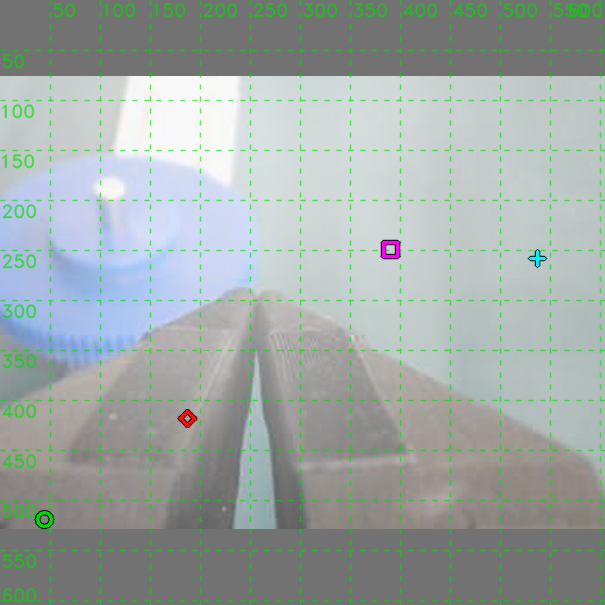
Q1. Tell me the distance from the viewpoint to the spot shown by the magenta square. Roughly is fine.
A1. 41 cm

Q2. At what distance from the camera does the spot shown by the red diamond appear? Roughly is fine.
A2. 10 cm

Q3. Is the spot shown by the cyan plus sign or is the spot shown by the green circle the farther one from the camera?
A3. the spot shown by the cyan plus sign

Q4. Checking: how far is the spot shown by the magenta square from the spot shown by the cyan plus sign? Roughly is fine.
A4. 5 cm

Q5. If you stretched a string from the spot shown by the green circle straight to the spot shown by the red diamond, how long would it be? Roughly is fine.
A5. 2 cm

